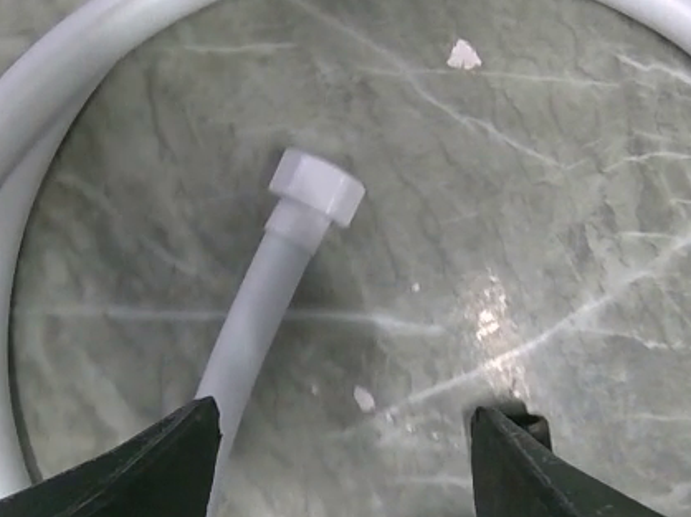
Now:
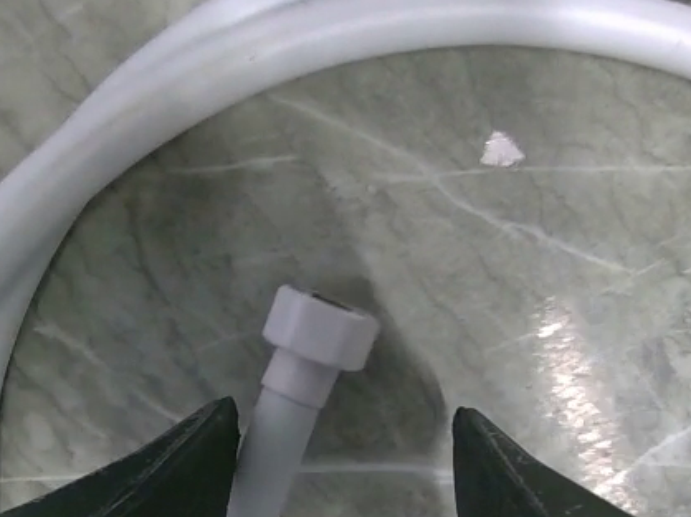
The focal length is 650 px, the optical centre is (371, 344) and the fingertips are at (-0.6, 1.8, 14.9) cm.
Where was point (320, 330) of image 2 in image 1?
[321, 186]
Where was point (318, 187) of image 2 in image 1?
[311, 73]
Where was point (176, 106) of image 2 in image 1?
out of view
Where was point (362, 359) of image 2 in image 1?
[350, 216]
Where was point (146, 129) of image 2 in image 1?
[166, 6]
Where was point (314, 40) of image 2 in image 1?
out of view
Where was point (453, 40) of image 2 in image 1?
out of view
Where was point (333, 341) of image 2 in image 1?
[331, 196]
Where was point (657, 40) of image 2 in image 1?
out of view
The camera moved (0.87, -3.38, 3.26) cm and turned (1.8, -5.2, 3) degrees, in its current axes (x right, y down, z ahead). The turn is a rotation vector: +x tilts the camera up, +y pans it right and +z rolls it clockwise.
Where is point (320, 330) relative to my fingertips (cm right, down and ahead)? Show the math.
In image 1: (321, 186)
Lens distortion: small
With the camera's turn undone = (321, 186) rotated by (-1.8, 5.2, -3) degrees = (373, 209)
Shift in y = 209 - 330 = -121 px
Pixels from centre = 209 - 344 = -135 px
Depth = (focal length · move down - pixels from centre · move ahead) / shift = (650 · (-3.38) - (-135) · 3.26) / (-121) = (-2197 - (-440.1)) / (-121) = -1756.9 / (-121) = 14.5 cm
Right of the camera = (x - centre x) · depth / focal length = (320 - 371) · 14.5 / 650 = -1.1 cm
Down from the camera = (y - centre y) · depth / focal length = (330 - 344) · 14.5 / 650 = -0.3 cm
Offset = (right, down, depth) - fingertips = (-1.1, -0.3, 14.5) - (-0.6, 1.8, 14.9) = (-0.5, -2.1, -0.4) cm
Would closing now pinch that exact spot? maybe
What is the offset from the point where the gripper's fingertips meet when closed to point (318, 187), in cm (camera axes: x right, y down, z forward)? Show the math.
In image 1: (311, 73)
Lens distortion: small
With the camera's turn undone = (311, 73) rotated by (-1.8, 5.2, -3) degrees = (357, 100)
Shift in y = 100 - 187 = -87 px
Pixels from centre = 100 - 344 = -244 px
Depth = (focal length · move down - pixels from centre · move ahead) / shift = (650 · (-3.38) - (-244) · 3.26) / (-87) = (-2197 - (-795.44)) / (-87) = -1401.56 / (-87) = 16.1 cm
Right of the camera = (x - centre x) · depth / focal length = (318 - 371) · 16.1 / 650 = -1.3 cm
Down from the camera = (y - centre y) · depth / focal length = (187 - 344) · 16.1 / 650 = -3.9 cm
Offset = (right, down, depth) - fingertips = (-1.3, -3.9, 16.1) - (-0.6, 1.8, 14.9) = (-0.7, -5.7, 1.2) cm
Would closing now pinch that exact spot? no
